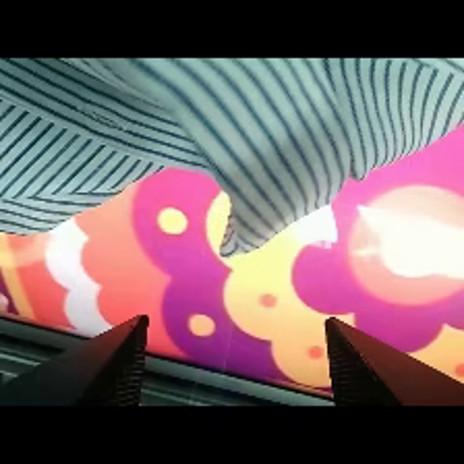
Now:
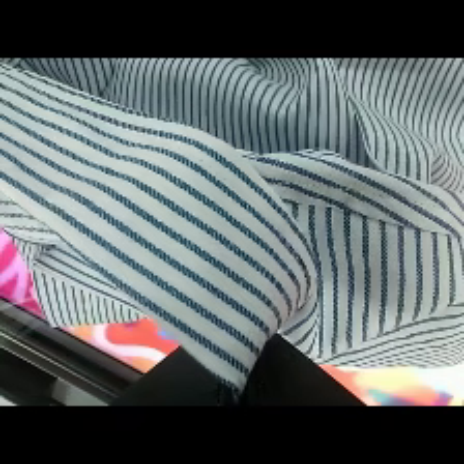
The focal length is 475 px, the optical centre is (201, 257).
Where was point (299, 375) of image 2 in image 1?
on the gripper
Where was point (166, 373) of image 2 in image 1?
on the gripper
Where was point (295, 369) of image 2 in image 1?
on the gripper
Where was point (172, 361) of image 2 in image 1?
on the gripper
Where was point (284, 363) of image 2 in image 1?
on the gripper
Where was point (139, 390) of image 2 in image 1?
on the gripper
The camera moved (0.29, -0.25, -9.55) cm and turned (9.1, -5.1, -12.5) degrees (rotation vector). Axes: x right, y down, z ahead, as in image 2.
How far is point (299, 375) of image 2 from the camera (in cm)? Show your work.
Same point in image 1: it moves with the camera, so can't triangulate
Estimated depth: about 11.3 cm
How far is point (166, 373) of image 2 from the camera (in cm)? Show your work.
Same point in image 1: it moves with the camera, so can't triangulate
Estimated depth: about 11.3 cm
